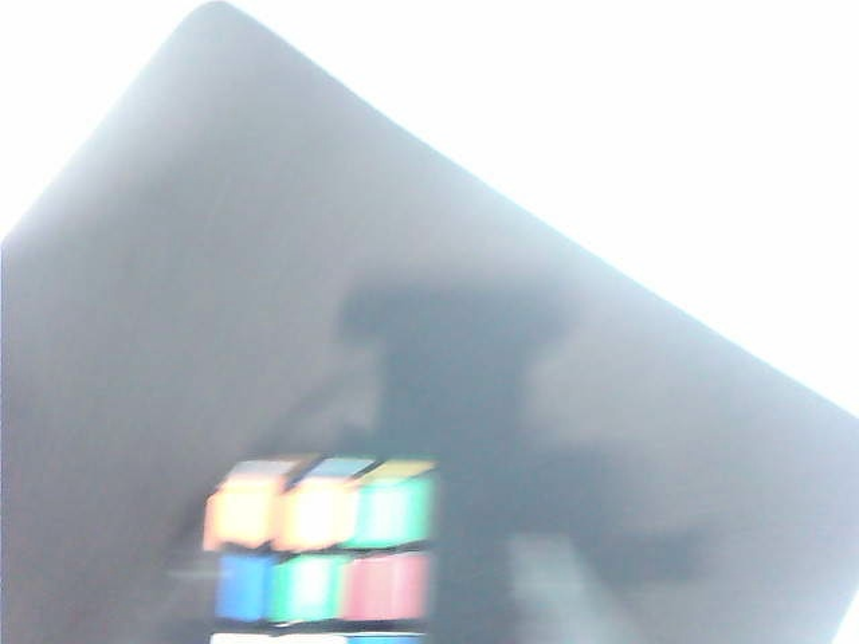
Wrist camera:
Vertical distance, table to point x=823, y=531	0 millimetres
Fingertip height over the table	135 millimetres
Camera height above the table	235 millimetres
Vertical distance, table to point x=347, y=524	58 millimetres
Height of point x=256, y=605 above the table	58 millimetres
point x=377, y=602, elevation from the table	56 millimetres
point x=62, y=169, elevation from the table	0 millimetres
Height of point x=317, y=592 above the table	58 millimetres
